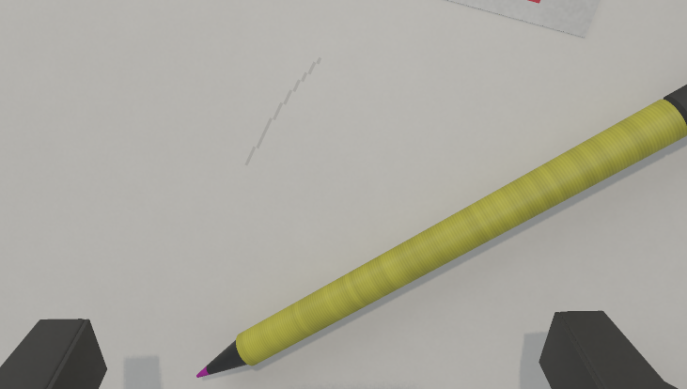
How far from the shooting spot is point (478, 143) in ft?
0.333

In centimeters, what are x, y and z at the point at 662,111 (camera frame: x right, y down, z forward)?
(5.6, -1.5, 8.9)

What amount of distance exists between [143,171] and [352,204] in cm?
4.9

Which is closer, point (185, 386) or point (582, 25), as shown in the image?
point (582, 25)

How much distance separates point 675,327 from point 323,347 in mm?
75

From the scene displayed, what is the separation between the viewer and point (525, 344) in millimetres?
108

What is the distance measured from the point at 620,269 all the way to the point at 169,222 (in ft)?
0.325

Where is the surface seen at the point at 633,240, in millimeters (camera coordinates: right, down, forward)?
(59, 9, 101)

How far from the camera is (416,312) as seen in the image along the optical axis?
0.362 feet

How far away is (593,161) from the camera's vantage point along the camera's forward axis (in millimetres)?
91

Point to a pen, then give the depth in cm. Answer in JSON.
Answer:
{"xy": [486, 218], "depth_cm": 9.6}

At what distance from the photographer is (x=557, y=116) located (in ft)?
0.323

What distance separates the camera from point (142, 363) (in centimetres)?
12.3

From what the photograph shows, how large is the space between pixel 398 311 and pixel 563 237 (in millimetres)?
38

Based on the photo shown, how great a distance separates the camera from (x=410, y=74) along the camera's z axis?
101 mm

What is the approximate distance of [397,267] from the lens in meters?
0.101
